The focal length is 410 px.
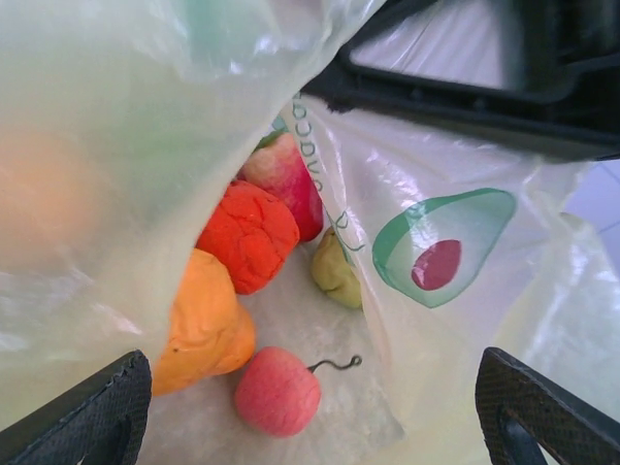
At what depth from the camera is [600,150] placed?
0.095 m

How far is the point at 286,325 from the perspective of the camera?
0.252m

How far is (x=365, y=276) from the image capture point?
12.8 cm

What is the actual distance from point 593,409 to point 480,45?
0.089m

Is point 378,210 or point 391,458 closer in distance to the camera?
point 378,210

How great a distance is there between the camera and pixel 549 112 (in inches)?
3.82

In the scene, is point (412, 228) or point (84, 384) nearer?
point (84, 384)

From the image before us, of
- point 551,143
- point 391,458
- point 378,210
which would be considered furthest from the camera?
point 391,458

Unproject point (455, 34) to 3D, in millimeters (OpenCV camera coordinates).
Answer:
(39, -53, 108)

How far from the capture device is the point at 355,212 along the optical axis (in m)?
0.122

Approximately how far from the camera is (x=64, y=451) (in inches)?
2.51

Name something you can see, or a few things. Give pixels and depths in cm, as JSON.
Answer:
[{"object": "thin stem", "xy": [337, 366], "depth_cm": 25.7}]

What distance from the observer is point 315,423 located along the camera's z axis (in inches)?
9.00

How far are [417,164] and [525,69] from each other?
0.116ft

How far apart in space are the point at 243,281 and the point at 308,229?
7.8cm

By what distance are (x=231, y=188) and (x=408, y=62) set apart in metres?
0.133

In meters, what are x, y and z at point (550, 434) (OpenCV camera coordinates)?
(0.040, 0.034, 0.067)

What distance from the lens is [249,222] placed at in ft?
0.690
